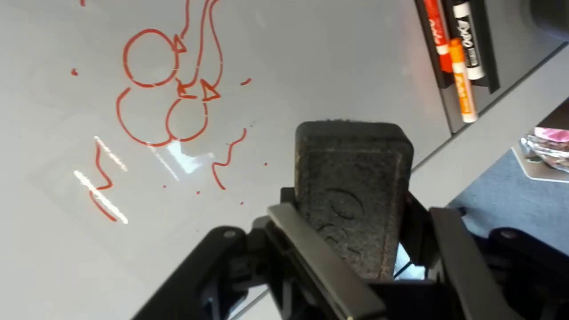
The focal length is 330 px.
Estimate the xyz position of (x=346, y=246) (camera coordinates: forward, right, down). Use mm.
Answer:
(152, 28, 40)

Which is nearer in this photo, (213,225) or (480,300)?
(480,300)

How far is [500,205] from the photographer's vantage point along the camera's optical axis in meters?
1.748

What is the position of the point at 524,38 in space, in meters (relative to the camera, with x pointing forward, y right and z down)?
(0.524, 0.382, -0.198)

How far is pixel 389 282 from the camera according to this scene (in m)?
0.093

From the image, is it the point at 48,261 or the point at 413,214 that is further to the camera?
the point at 48,261

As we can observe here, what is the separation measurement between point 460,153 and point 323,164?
0.463 m

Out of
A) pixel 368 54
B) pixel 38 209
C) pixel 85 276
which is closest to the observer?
pixel 38 209

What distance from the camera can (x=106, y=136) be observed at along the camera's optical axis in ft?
1.005

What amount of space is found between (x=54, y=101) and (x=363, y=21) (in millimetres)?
335

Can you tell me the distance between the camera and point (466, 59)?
446 mm

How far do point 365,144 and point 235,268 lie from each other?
7.0cm

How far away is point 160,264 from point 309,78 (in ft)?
0.877

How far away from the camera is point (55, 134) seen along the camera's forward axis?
0.949 feet

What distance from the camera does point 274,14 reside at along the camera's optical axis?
1.130 ft

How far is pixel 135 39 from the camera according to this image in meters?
0.297

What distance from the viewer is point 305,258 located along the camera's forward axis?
9.3cm

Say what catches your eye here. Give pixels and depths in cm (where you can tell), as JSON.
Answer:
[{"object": "marker tray", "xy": [490, 80]}, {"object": "white board eraser", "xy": [356, 173], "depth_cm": 13.6}]
